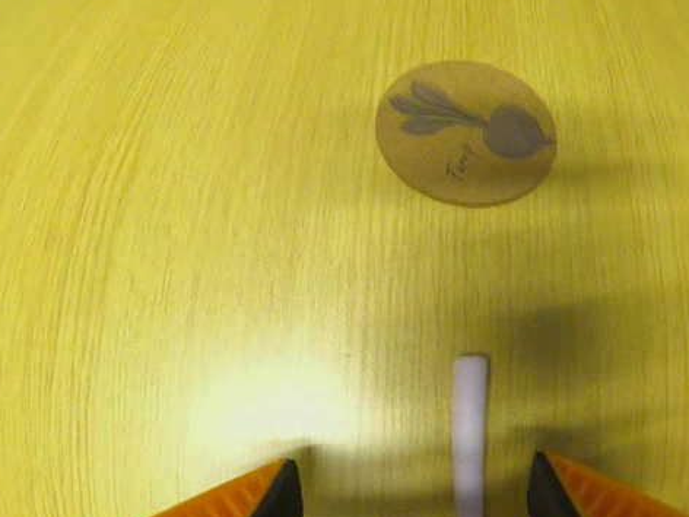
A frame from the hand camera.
(1) Checking: how far is the wooden desktop at (99, 225) from my camera right now?
Solution: 0.188m
(2) What's the distance to the spot at pixel (645, 124) from the camera position?
Solution: 0.182m
(3) In this picture, how far from the camera is the spot at pixel (324, 412)?
Solution: 0.164m
(4) Estimate the distance from the camera to the spot at pixel (181, 215).
Solution: 0.184m
(5) Distance, the spot at pixel (273, 272) to the wooden desktop at (99, 225)?
Solution: 0.087m
